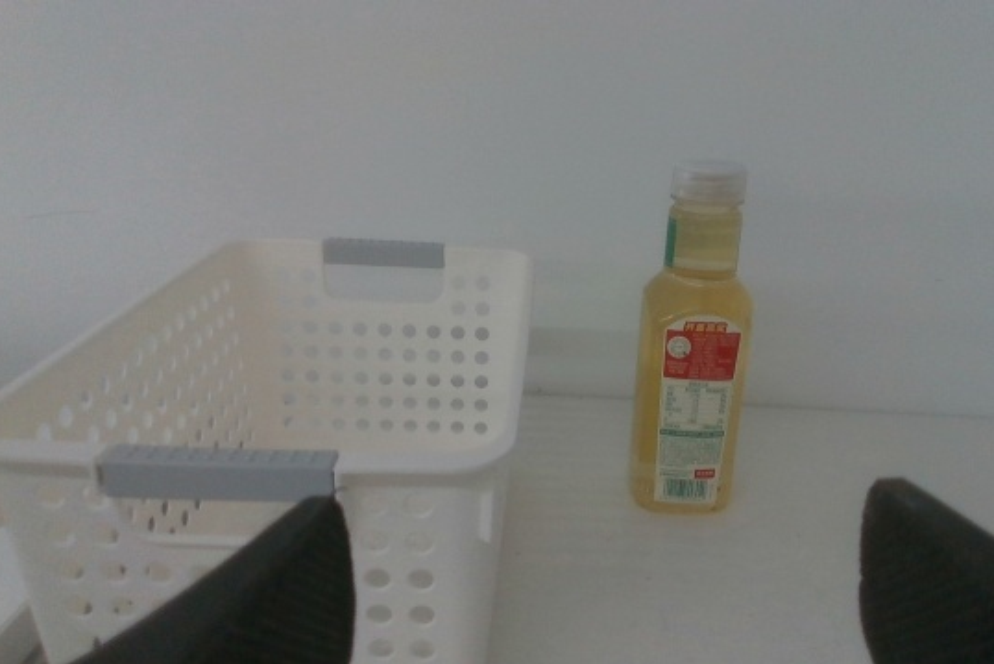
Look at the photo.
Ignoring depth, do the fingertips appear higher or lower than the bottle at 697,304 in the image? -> Lower.
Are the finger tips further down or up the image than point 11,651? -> Up.
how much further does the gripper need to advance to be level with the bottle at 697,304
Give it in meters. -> 0.308 m.
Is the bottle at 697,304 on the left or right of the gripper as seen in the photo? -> Right.
